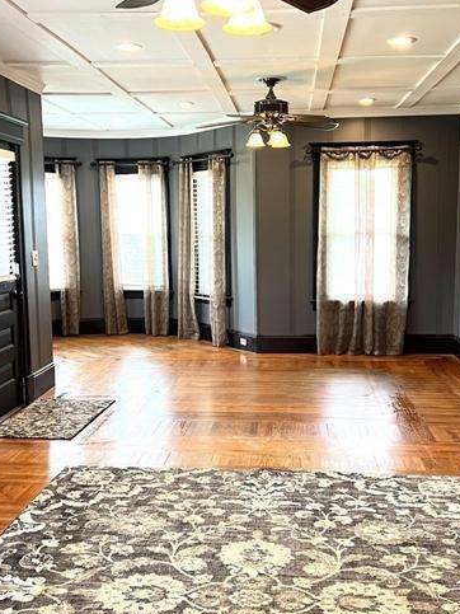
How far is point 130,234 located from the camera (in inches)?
369

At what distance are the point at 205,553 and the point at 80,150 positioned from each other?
289 inches

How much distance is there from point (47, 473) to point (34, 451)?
47 cm

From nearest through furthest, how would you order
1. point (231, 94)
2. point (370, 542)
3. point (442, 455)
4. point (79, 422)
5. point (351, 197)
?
1. point (370, 542)
2. point (442, 455)
3. point (79, 422)
4. point (231, 94)
5. point (351, 197)

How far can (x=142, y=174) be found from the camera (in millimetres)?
9213

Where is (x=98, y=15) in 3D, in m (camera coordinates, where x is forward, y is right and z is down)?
(3.95, -0.75, -1.67)

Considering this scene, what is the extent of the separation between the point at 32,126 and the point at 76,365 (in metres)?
2.68

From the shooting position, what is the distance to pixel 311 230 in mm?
7818

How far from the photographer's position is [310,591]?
279cm

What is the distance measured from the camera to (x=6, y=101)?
5416mm

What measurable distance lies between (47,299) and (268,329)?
8.85 ft

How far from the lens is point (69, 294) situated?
30.7ft

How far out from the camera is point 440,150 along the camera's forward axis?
24.9ft

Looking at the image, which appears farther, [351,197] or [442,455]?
[351,197]

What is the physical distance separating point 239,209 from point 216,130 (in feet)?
3.59

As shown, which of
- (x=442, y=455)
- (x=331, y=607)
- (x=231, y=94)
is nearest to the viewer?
(x=331, y=607)

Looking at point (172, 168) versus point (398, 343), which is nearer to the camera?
point (398, 343)

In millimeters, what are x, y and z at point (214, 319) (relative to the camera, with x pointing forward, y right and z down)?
(8448, -194, 159)

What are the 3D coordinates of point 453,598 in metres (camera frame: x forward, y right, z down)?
(2.72, 0.91, 1.18)

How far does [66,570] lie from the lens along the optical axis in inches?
119

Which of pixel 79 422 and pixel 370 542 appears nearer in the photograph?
pixel 370 542

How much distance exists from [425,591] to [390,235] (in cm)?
541

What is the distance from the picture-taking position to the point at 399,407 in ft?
18.3
